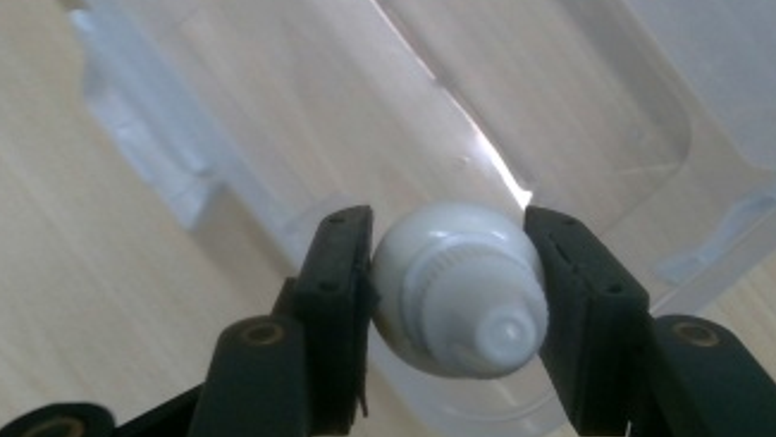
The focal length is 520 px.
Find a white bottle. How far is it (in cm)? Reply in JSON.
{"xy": [462, 290], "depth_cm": 7.7}
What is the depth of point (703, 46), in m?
0.26
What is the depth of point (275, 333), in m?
0.07
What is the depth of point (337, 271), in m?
0.08
